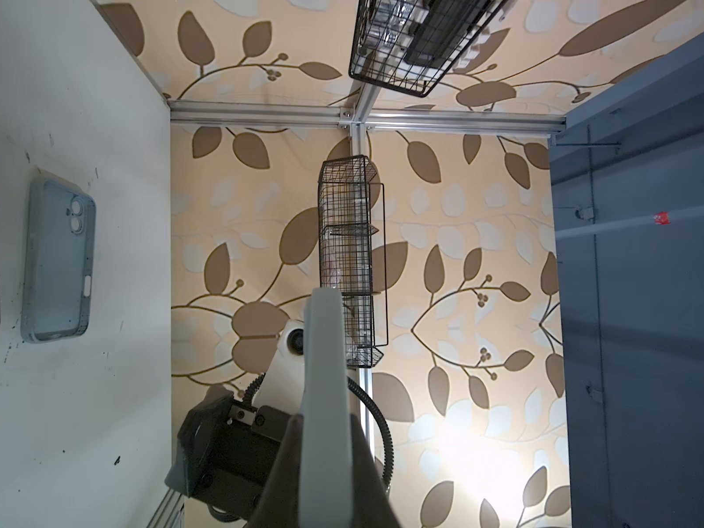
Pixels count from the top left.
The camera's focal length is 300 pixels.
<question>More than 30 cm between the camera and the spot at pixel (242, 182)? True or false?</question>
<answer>true</answer>
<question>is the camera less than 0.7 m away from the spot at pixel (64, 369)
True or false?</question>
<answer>true</answer>
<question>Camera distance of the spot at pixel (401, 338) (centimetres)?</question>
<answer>71.8 cm</answer>
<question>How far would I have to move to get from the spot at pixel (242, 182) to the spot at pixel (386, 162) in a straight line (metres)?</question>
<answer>0.350 m</answer>
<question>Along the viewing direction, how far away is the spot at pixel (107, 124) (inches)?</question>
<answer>14.4 in</answer>
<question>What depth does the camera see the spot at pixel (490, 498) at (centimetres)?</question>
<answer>74.4 cm</answer>
